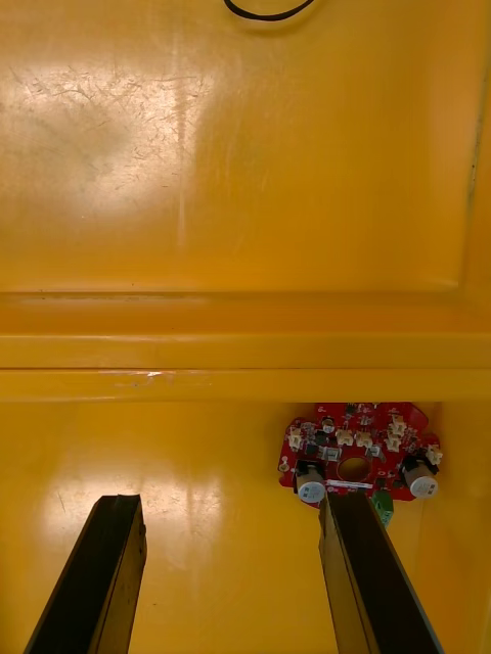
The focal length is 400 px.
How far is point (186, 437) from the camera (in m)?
0.243
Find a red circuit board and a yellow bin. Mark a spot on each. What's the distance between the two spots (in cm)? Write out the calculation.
Red circuit board: pixel (348, 448), depth ~ 23.3 cm
Yellow bin: pixel (178, 237), depth ~ 21.6 cm
Gap in the image plane ~ 15.3 cm
Depth gap = 23.3 - 21.6 = 1.7 cm
Total distance = sqrt(gap in the image plane**2 + depth gap**2) = sqrt(15.3**2 + 1.7**2) = 15.4 cm
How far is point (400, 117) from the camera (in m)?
0.201
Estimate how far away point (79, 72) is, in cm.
19.6
